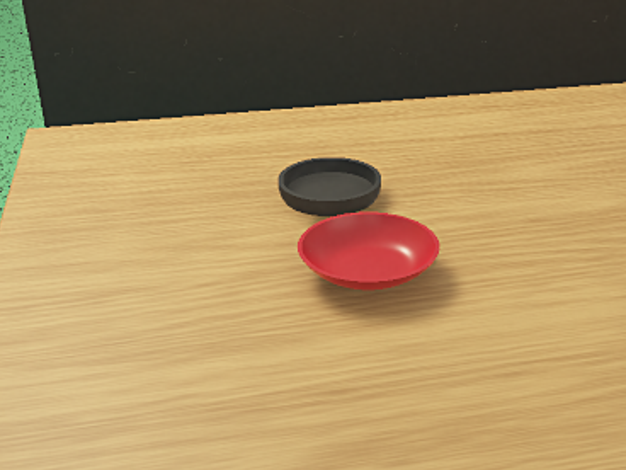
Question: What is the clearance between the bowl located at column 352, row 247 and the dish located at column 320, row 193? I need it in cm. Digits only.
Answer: 3.4

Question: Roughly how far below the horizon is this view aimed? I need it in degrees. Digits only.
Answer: 29

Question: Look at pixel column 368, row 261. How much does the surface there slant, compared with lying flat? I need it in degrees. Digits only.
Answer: 0

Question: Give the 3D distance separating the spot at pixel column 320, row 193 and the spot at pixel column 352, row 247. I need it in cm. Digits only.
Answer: 9.5

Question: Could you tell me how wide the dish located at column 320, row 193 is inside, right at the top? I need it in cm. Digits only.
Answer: 7.6

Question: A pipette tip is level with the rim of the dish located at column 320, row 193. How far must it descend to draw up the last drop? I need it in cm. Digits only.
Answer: 1.1

